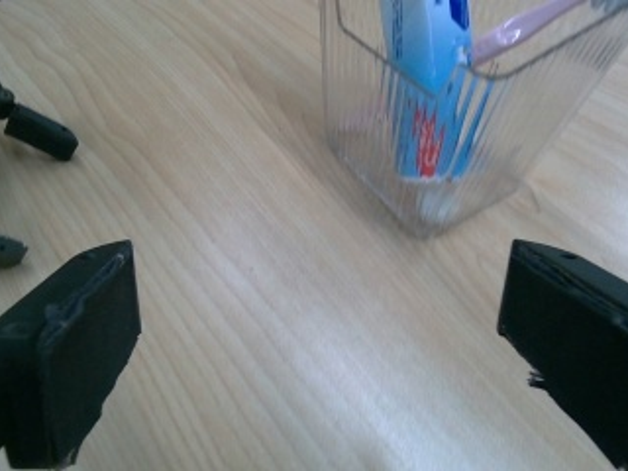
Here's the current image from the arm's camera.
I'd like to know the distance between the point at (216, 311) and the cup seen at (473, 118).
A: 9.6 centimeters
B: 21.6 centimeters
C: 6.4 centimeters
D: 14.4 centimeters
Answer:
D
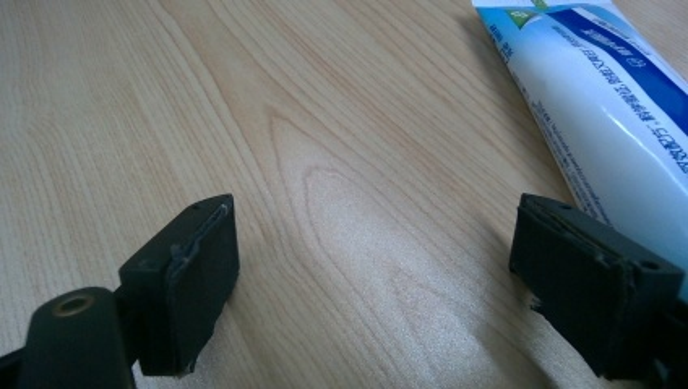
I'd like to know the distance between the point at (468, 65) and the toothpaste seen at (602, 106).
A: 3.9 centimeters
B: 5.5 centimeters
Answer:
B
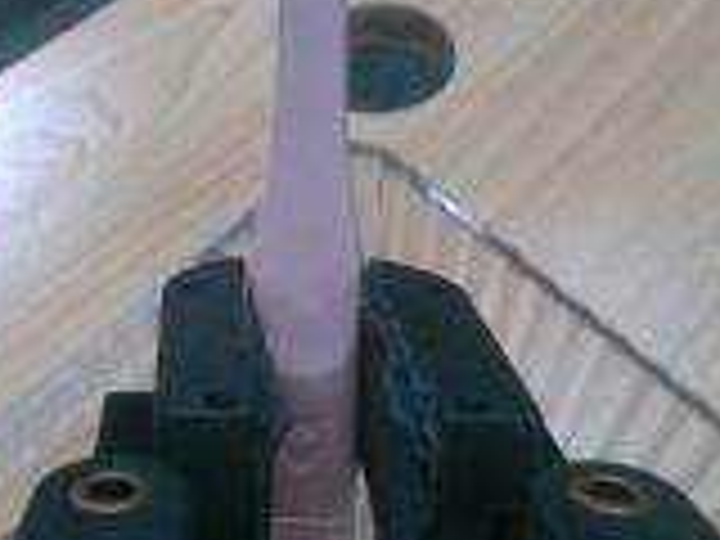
I'd like to know the distance between the pale pink toothbrush seen at (312, 159) and the point at (573, 2).
A: 26.0 centimeters
B: 10.8 centimeters
C: 16.8 centimeters
Answer:
A
